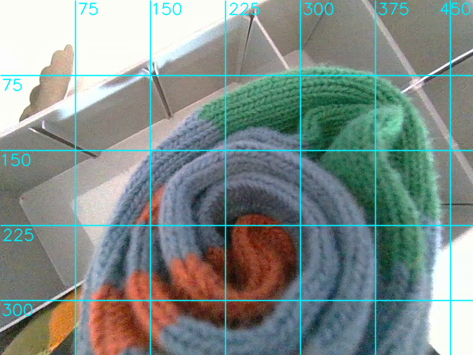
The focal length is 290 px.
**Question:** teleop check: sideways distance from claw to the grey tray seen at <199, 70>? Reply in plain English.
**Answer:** For the grey tray seen at <199, 70>: 25 millimeters left.

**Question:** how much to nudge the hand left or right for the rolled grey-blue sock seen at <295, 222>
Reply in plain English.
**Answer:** That's 12 millimeters right.

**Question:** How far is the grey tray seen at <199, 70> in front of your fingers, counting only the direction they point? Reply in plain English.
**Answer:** About 117 millimeters.

